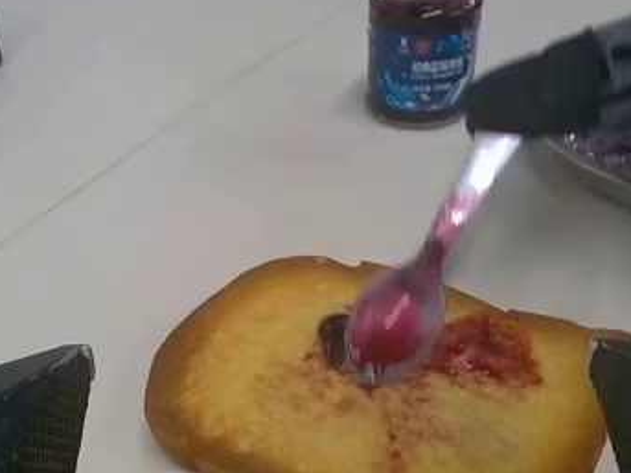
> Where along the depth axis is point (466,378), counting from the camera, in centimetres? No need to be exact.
22cm or so.
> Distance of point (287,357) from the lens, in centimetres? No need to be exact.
It's roughly 23cm from the lens.
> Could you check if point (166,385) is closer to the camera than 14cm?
no
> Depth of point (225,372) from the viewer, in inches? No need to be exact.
It's roughly 9in from the lens.
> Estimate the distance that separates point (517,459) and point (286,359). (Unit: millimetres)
Estimated: 77mm.
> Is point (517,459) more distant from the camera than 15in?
no
